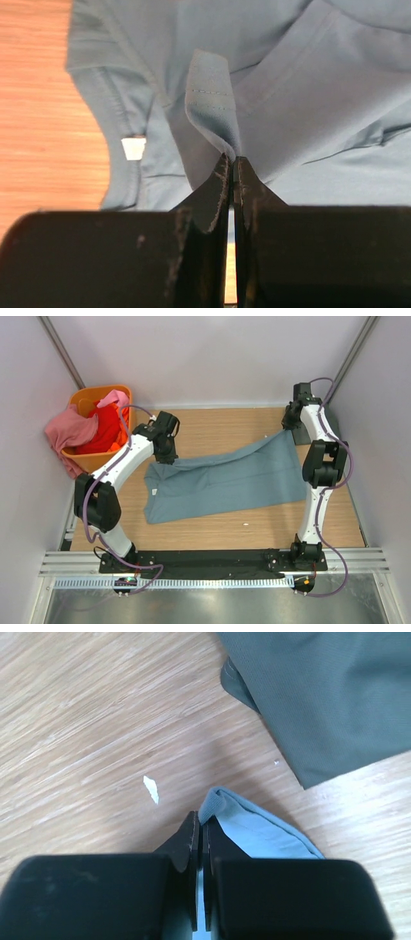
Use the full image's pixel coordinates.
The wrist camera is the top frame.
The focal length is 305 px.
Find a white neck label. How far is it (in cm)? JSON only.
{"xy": [133, 147], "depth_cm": 28.1}
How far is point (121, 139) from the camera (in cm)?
27.6
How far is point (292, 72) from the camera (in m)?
0.251
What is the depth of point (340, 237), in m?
0.032
